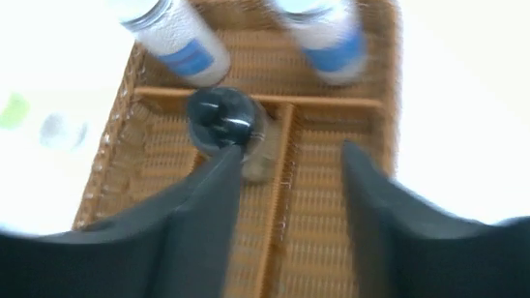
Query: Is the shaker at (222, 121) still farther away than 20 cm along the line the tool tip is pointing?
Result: No
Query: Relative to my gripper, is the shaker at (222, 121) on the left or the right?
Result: Left
